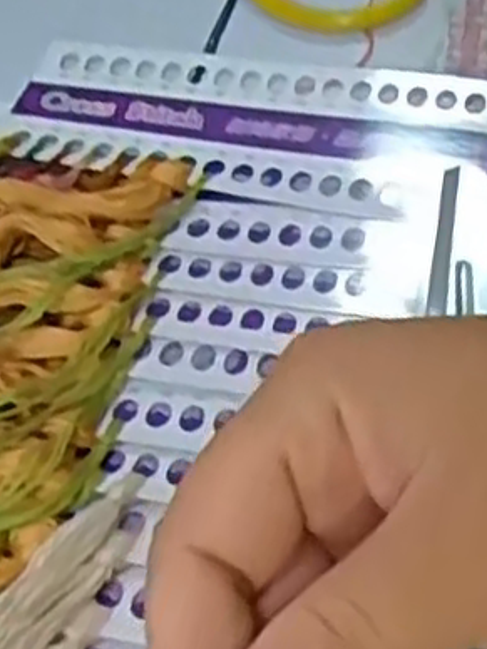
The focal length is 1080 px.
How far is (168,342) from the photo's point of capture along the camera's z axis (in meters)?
0.442

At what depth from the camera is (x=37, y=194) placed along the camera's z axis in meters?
0.474

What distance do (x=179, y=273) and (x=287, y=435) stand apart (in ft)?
0.913

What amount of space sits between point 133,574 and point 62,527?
0.030 m

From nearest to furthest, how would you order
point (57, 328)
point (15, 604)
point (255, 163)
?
point (15, 604)
point (57, 328)
point (255, 163)

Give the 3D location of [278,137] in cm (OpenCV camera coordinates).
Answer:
(1.6, -8.5, 49.5)

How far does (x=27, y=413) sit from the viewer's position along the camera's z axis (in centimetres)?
41.6

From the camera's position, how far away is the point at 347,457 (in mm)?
186

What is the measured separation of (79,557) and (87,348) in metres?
0.085

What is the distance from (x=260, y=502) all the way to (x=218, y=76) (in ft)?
1.209

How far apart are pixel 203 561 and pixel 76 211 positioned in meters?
0.301

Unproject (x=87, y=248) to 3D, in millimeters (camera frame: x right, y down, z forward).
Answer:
(-63, -31, 447)

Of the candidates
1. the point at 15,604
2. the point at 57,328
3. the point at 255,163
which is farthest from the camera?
the point at 255,163

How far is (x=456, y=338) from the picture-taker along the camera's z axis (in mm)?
189

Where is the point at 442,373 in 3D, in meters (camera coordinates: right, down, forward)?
(0.034, 0.008, 0.182)

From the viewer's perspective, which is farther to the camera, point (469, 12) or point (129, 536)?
point (469, 12)

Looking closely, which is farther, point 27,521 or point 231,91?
point 231,91

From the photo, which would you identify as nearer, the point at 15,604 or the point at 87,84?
the point at 15,604

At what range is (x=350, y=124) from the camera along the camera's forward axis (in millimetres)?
490

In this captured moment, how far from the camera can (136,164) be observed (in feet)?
1.589

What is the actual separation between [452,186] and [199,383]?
139 mm

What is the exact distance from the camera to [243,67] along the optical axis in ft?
1.702

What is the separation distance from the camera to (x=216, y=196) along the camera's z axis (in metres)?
0.476
